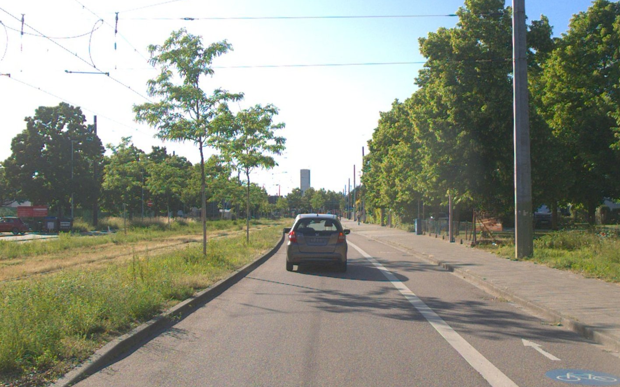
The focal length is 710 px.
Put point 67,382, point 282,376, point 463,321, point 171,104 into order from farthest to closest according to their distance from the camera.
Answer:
point 171,104, point 463,321, point 282,376, point 67,382

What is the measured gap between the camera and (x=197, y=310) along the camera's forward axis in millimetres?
11390

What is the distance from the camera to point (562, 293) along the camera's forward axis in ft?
44.2

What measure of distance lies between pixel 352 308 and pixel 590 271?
760 centimetres

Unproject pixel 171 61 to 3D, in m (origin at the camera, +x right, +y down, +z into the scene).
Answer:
(-3.66, -3.32, 18.91)

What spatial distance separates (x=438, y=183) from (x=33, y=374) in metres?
25.2

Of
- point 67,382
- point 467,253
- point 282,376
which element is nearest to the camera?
point 67,382

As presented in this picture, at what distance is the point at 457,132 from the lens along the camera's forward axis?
94.7 feet

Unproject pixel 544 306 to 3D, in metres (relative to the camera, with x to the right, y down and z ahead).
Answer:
(3.96, 1.82, 11.80)

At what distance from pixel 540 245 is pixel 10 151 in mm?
62377

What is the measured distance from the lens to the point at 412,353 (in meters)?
8.07

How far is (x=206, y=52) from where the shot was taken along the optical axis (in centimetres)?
1813

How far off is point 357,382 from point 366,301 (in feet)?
20.3

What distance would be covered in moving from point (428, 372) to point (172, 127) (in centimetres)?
1262

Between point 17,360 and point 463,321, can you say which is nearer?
point 17,360

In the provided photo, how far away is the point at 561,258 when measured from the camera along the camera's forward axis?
762 inches

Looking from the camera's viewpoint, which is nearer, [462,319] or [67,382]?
[67,382]

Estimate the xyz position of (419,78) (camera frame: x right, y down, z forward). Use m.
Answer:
(5.85, -5.82, 37.65)

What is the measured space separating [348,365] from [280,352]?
38.6 inches

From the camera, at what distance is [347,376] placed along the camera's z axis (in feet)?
22.9

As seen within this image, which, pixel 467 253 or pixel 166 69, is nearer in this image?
pixel 166 69

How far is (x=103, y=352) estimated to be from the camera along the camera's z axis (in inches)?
293

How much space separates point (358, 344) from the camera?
28.2 ft
